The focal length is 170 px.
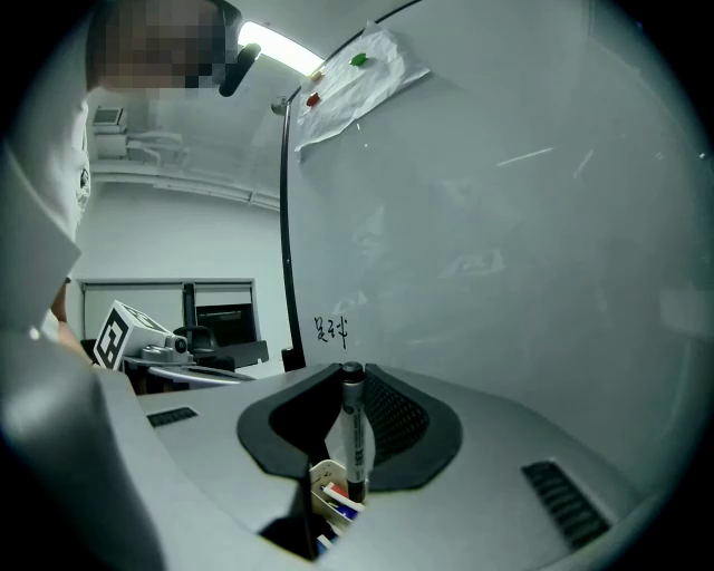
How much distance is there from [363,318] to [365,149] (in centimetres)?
15.5

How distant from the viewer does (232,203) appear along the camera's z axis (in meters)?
1.914

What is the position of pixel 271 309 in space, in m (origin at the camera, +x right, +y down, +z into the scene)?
(-1.113, 0.352, 2.063)

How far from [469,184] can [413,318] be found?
94mm

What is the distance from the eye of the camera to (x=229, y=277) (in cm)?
178.7

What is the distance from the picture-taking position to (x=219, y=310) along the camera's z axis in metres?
1.791

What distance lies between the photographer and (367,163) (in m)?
0.134

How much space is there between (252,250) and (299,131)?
225.5 cm

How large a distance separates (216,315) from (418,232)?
8.197 ft

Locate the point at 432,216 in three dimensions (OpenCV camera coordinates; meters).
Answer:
(0.049, -0.043, 0.101)

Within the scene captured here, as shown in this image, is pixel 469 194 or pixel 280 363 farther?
pixel 280 363

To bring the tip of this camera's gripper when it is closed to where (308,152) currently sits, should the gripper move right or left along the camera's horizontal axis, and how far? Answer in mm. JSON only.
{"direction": "left", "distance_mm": 60}

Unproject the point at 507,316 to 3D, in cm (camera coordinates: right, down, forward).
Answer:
(8.2, 1.8, 7.3)

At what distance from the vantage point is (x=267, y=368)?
153.4 cm

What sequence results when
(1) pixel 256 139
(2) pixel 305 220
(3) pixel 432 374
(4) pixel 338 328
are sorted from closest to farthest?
(3) pixel 432 374 < (4) pixel 338 328 < (2) pixel 305 220 < (1) pixel 256 139

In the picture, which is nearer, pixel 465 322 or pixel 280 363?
pixel 465 322

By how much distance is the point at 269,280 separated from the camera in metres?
2.135

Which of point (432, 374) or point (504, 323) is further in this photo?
point (432, 374)

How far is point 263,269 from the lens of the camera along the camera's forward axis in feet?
6.928

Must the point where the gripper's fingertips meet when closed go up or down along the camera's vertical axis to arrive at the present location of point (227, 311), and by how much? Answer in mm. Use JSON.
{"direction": "down", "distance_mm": 324}

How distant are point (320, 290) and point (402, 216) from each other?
0.348 ft

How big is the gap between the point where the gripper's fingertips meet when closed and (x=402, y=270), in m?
0.073

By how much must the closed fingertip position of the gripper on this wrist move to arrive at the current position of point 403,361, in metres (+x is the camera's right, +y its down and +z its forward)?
(0.041, 0.004, 0.007)

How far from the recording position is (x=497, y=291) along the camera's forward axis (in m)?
0.077

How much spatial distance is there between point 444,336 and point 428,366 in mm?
24

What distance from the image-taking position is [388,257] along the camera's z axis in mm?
122

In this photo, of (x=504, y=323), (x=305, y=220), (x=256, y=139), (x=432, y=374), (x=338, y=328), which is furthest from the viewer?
(x=256, y=139)
